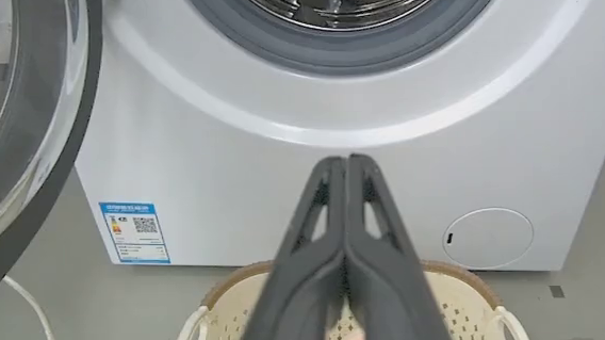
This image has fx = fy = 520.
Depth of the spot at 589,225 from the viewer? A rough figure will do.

78 centimeters

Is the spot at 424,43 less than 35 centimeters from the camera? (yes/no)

No

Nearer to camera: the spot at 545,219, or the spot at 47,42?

The spot at 47,42

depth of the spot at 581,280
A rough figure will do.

70 centimeters

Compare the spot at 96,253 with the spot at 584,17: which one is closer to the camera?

The spot at 584,17

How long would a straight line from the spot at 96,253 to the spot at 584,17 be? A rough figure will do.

71 centimeters

